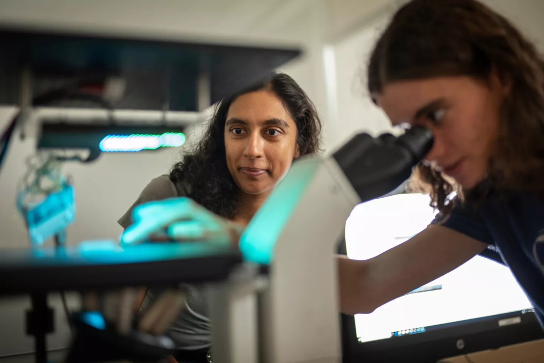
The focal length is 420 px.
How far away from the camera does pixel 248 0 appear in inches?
80.9

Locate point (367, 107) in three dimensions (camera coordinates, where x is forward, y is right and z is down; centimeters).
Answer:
(205, 46, -36)

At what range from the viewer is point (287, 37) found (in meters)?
2.17

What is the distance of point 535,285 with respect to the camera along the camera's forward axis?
2.58 feet

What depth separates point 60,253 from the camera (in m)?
0.46

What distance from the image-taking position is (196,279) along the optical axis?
0.41 meters

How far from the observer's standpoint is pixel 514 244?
0.79m

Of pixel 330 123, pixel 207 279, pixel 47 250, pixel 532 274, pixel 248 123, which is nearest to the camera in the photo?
pixel 207 279

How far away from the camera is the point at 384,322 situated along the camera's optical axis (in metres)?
0.85

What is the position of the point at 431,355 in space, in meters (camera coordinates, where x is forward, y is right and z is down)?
(0.89, 0.34, 0.37)

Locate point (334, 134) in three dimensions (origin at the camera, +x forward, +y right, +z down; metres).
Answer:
(2.12, 0.31, -0.24)

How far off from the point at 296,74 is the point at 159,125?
63.7 inches

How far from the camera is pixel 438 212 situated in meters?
0.94

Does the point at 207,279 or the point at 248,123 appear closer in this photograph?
the point at 207,279

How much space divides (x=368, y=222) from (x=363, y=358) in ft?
0.88

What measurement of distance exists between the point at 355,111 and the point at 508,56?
1470 millimetres

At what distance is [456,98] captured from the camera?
632 mm

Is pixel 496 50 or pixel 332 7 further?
pixel 332 7

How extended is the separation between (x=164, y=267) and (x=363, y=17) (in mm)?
2023

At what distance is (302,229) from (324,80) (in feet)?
6.06

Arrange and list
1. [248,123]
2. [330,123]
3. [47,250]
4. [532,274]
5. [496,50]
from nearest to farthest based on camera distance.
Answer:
[47,250] → [496,50] → [532,274] → [248,123] → [330,123]

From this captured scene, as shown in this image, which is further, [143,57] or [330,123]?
[330,123]

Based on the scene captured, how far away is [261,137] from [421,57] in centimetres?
48
